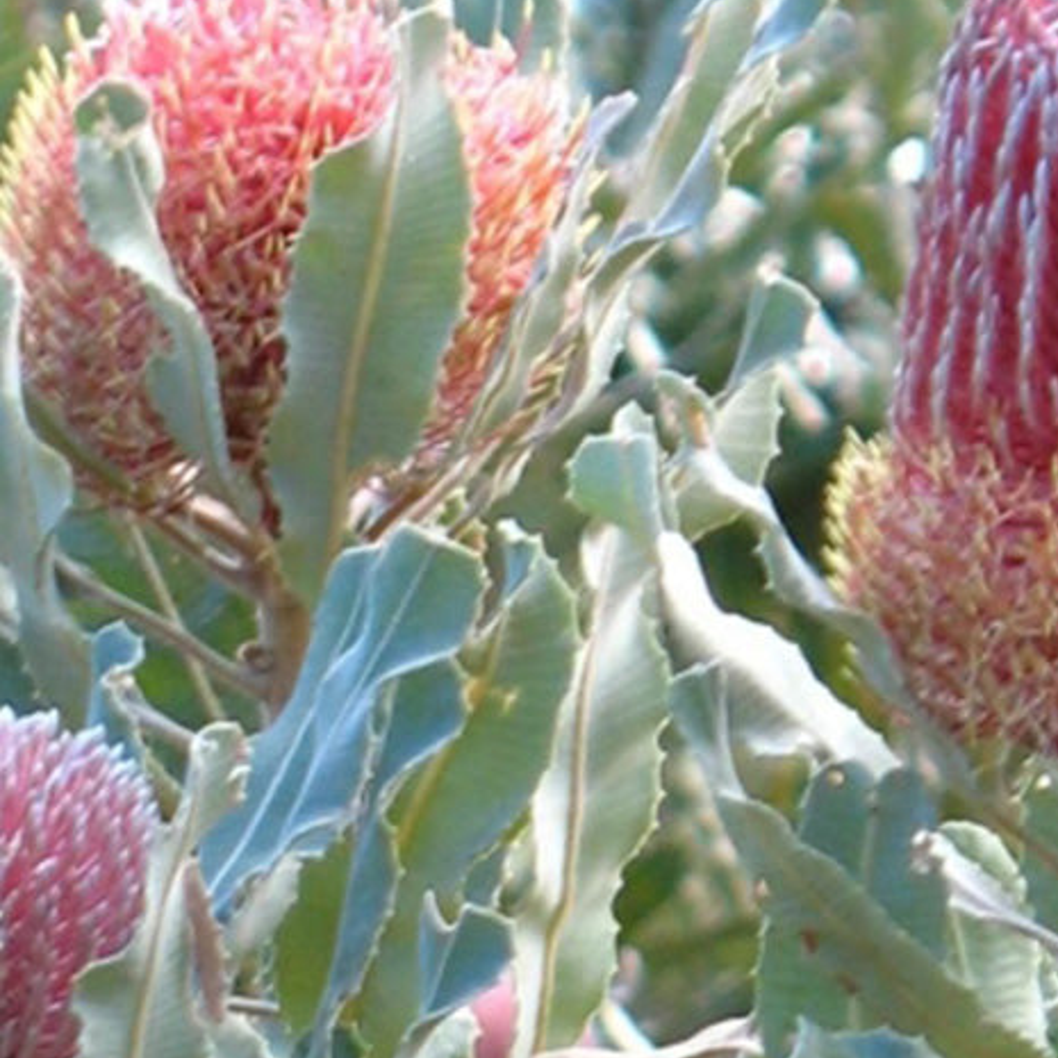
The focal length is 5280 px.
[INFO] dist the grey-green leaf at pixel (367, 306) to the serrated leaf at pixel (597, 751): 7.5 cm
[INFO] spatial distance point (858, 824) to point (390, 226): 11.4 cm
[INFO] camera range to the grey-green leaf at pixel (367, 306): 76.8 cm
